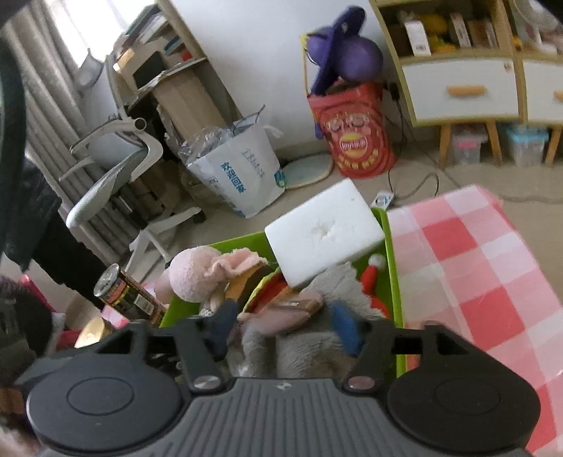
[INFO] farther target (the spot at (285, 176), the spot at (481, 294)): spot at (285, 176)
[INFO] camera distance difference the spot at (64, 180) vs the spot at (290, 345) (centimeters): 93.9
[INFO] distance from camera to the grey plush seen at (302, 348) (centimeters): 13.6
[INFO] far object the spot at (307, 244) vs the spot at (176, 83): spot at (176, 83)
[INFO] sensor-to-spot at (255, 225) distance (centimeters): 106.6
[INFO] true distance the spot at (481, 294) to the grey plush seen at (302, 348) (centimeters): 19.0
